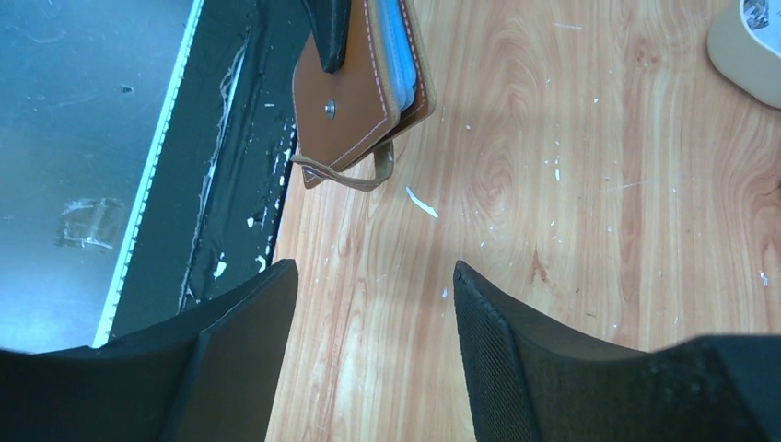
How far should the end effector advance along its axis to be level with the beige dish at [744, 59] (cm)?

18.9 centimeters

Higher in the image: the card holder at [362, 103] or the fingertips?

the card holder at [362, 103]

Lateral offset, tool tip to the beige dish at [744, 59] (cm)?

right: 26.1 centimeters

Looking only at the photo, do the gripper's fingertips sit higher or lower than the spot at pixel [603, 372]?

higher

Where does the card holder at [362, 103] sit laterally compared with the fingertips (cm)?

left: 0.3 centimeters

